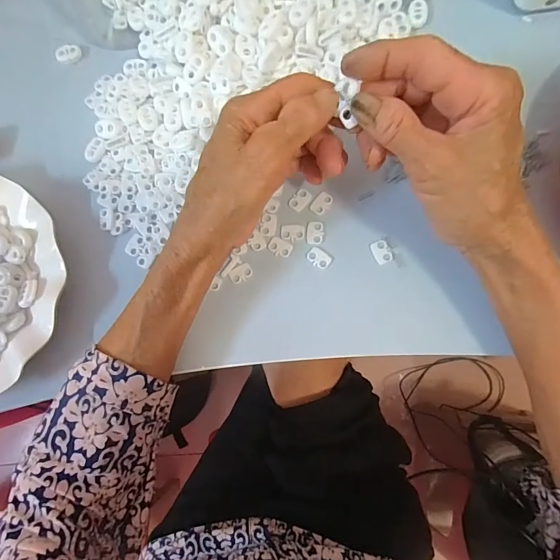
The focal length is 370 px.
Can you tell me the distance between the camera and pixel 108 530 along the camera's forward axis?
240mm

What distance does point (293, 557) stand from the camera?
31.5cm

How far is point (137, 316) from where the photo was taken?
0.767 feet

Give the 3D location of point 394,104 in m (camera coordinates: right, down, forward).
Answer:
(0.059, -0.092, 0.216)

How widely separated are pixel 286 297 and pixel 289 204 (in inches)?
2.91

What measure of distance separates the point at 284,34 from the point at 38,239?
0.815ft

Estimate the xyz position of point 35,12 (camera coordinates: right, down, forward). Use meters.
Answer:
(-0.222, -0.238, 0.350)

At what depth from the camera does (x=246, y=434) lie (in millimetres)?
448

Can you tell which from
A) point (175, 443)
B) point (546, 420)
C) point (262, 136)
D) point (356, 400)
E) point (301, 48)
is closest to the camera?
point (262, 136)

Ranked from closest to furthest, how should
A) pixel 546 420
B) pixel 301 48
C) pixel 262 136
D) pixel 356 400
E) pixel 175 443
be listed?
1. pixel 262 136
2. pixel 546 420
3. pixel 301 48
4. pixel 356 400
5. pixel 175 443

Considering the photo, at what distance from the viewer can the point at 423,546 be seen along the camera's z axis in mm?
379

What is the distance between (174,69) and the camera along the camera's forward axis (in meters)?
0.319

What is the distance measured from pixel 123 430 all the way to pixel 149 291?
0.095m

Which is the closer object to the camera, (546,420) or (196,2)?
(546,420)

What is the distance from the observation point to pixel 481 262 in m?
0.239

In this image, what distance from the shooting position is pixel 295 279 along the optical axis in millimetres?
294

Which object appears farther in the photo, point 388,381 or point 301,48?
point 388,381

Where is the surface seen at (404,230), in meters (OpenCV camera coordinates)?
(0.093, -0.035, 0.296)

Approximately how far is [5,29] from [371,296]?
40.3 cm

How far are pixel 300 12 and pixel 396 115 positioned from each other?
155mm

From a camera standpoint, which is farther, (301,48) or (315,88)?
(301,48)

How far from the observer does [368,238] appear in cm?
29.7

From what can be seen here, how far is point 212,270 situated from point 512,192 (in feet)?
0.573
